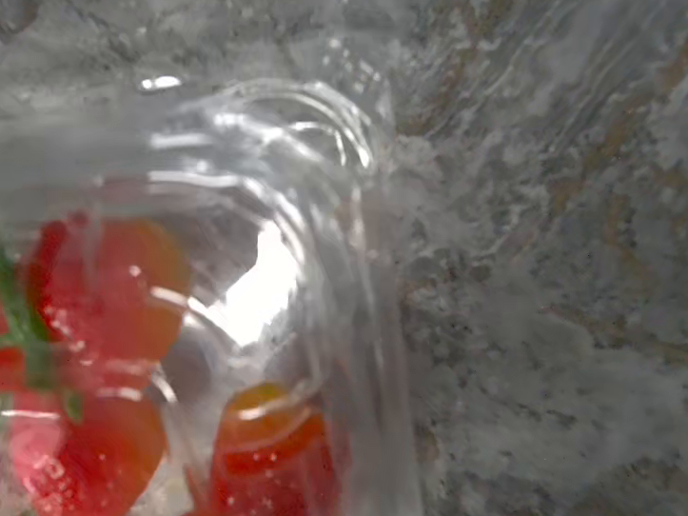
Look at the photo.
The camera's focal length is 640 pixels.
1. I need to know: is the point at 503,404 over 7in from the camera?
No
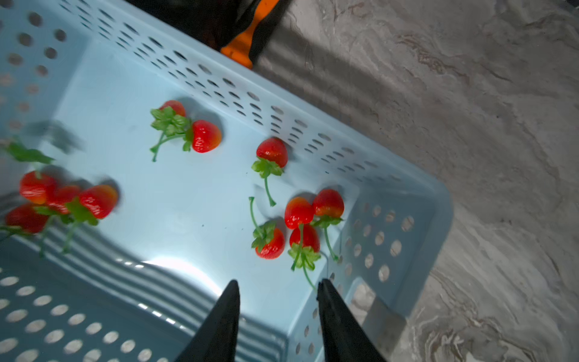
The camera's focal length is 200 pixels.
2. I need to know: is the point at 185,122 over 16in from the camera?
No
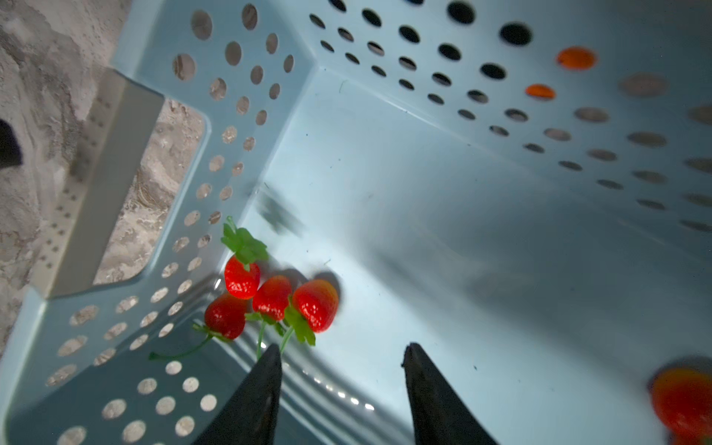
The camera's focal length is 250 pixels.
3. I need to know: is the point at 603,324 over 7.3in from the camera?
No
